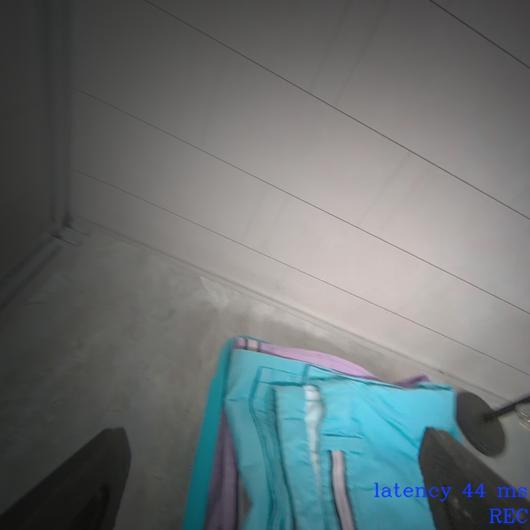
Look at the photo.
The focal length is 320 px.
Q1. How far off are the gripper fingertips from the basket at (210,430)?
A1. About 0.232 m straight-line.

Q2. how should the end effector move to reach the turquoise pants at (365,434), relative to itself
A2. The fingertips need to go 0.094 m to the right, 0.244 m down and 0.167 m forward.

